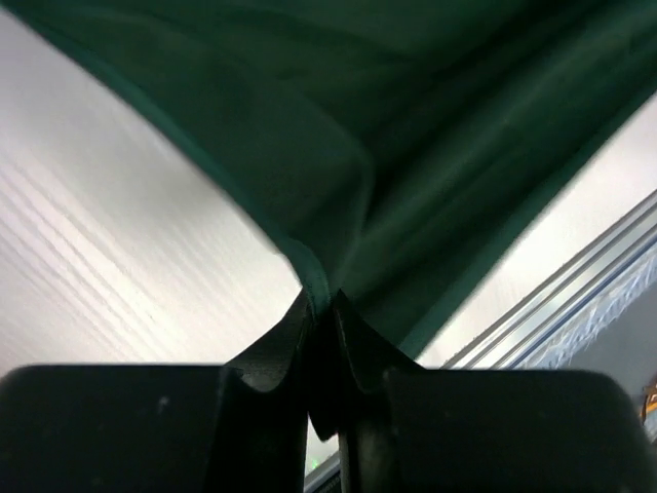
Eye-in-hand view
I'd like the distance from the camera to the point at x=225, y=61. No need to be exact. around 173 mm
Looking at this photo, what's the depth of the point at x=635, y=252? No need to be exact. around 429 mm
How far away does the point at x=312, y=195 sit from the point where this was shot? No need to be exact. around 192 mm
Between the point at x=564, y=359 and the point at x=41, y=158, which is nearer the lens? the point at x=41, y=158
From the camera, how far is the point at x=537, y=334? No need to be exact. around 393 mm
